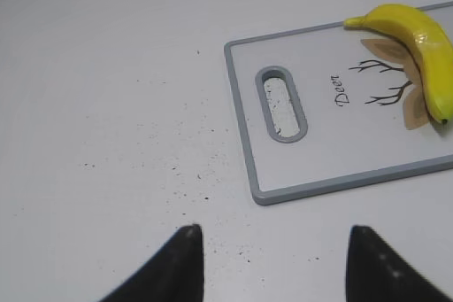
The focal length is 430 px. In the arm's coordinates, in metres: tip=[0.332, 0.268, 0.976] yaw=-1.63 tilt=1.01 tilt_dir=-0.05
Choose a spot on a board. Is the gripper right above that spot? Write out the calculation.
Board: pixel (273, 187)
Spot straight below the gripper: below the picture
Error right in the picture ≈ 0.000 m
Error up in the picture ≈ 0.152 m
Picture right, in the arm's axes = (cos(yaw), sin(yaw)) = (cos(-1.63), sin(-1.63)) = (-0.059, -0.998)
Picture up, in the arm's axes = (-sin(yaw), cos(yaw)) = (0.998, -0.059)
Move = error right * picture right + error up * picture up = 0.000 * (-0.059, -0.998) + 0.152 * (0.998, -0.059) = (0.152, -0.009) m
Target = tip + move = (0.332, 0.268) + (0.152, -0.009) = (0.484, 0.259) m
Length of the move = sqrt(0.152^2 + (-0.009)^2) = 0.152 m
Lined up (within 0.02 m)? 0.152 >= 0.02, so no
